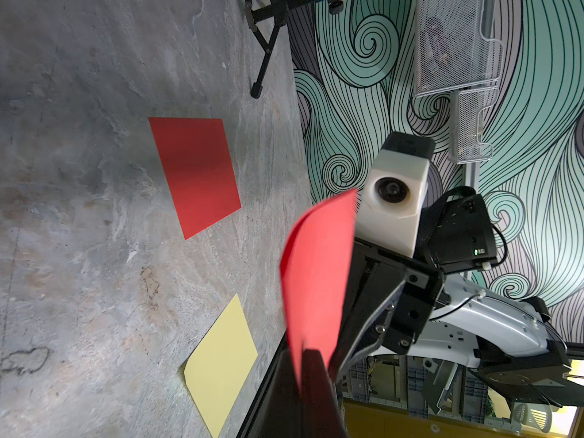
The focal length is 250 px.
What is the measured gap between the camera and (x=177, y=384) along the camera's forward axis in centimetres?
25.9

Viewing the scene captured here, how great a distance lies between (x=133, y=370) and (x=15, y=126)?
0.626 feet

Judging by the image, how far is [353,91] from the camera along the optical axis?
0.657m

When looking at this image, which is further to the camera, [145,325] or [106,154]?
[145,325]

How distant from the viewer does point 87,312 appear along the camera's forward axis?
0.621ft

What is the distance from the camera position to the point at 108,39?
0.215 metres

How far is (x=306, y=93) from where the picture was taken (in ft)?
2.283

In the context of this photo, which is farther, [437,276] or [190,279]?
[190,279]

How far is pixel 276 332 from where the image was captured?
0.476 meters

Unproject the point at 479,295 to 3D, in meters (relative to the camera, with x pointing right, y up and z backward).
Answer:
(0.271, -0.104, -0.342)

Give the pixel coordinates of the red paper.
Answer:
(314, 273)

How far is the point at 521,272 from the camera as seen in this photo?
66.9 centimetres

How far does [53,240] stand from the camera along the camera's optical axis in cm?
17.3

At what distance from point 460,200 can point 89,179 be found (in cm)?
33.9

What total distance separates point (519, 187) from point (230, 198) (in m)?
0.715

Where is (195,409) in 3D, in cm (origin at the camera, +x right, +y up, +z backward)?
(-10.9, -20.3, -27.9)

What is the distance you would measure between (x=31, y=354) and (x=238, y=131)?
32.1 cm

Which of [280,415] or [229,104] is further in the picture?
[229,104]
